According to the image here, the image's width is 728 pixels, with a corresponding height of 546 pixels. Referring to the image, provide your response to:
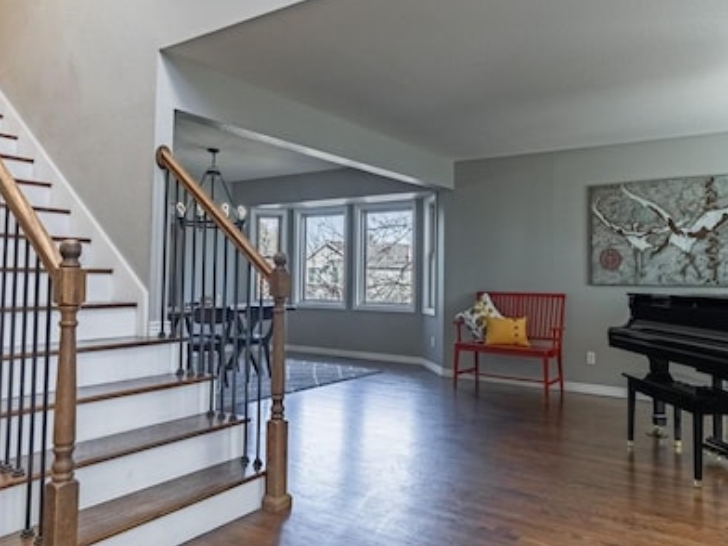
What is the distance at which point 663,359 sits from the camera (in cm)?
377

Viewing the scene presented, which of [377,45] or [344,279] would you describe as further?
[344,279]

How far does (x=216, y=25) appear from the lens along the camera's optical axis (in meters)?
3.02

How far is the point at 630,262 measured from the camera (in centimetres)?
536

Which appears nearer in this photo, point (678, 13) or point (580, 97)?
point (678, 13)

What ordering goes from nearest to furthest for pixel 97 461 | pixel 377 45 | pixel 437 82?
pixel 97 461 → pixel 377 45 → pixel 437 82

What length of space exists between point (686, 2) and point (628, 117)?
200cm

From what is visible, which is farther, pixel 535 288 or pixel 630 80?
pixel 535 288

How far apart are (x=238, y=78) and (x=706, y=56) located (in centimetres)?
280

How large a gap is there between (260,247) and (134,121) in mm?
5469

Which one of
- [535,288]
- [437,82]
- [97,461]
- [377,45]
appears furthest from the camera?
[535,288]

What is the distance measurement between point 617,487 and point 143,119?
329 centimetres

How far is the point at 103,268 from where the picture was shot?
3.52m

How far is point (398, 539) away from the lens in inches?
95.3

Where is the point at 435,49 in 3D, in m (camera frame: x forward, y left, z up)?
(3.25, -0.40, 1.26)

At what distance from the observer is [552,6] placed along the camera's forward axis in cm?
271

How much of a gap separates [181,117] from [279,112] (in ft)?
2.56

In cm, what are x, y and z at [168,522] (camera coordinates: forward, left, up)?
(230, 77, -97)

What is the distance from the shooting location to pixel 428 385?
5750mm

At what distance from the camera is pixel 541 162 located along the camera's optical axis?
5858 millimetres

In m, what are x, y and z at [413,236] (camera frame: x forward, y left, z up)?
(7.37, -0.62, 0.46)

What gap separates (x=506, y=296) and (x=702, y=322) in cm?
246

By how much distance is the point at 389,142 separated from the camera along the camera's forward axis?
5350 millimetres
